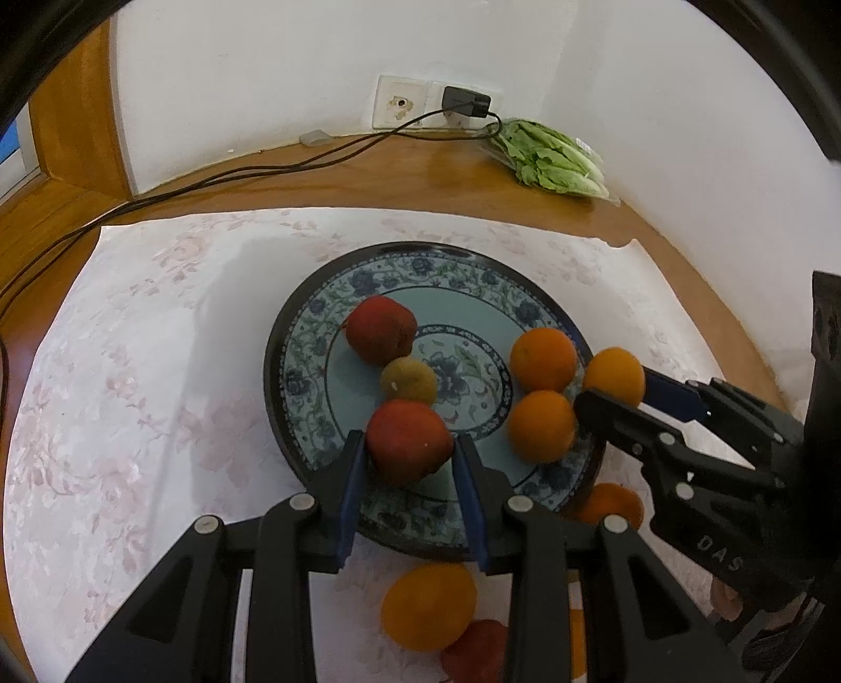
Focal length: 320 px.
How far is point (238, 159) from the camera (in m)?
0.29
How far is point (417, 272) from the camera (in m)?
0.19
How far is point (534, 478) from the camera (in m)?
0.14
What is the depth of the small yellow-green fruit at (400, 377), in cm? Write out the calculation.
True size ≈ 2.4 cm
Edge pixels: (380, 375), (437, 383)
Size in pixels = sqrt((437 - 380)^2 + (383 - 375)^2) = 58 px
Distance from the camera = focal length * true size / size in pixels = 320 * 2.4 / 58 = 13.2 cm
